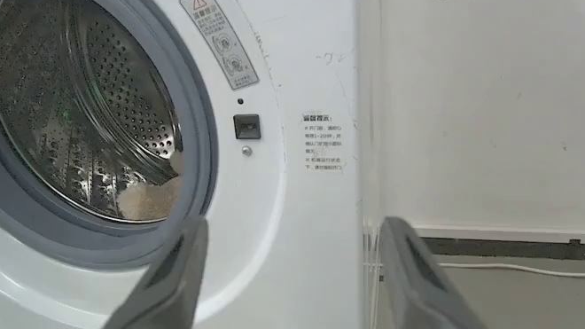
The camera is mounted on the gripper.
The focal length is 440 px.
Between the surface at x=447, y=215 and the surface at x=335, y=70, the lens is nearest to the surface at x=335, y=70.
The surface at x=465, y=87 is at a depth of 81.7 centimetres.
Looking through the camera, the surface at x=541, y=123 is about 80.9 centimetres away.
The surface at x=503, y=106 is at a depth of 81.5 centimetres.
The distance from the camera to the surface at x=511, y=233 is 88.8 centimetres.
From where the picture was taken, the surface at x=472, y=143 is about 85.1 centimetres away.
